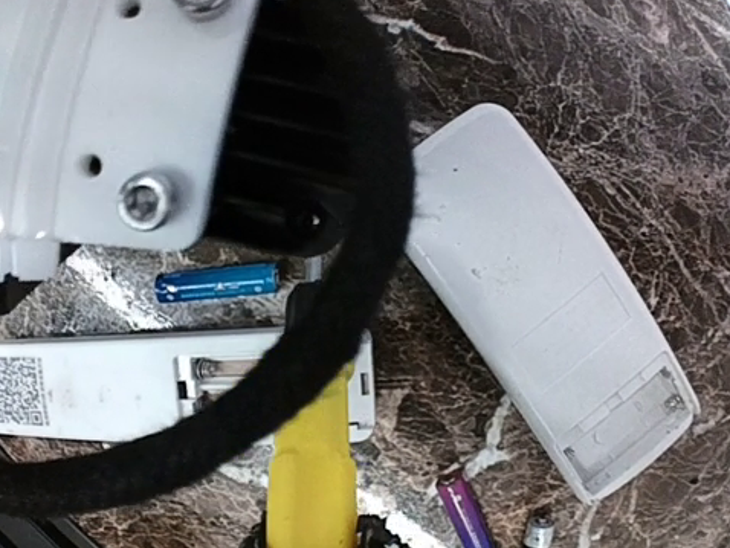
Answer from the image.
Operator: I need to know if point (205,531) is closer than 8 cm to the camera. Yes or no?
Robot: no
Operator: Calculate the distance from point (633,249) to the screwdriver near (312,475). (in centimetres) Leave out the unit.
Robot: 13.8
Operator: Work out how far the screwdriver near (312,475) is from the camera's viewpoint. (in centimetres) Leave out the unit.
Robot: 9.0
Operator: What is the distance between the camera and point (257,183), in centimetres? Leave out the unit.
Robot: 6.4
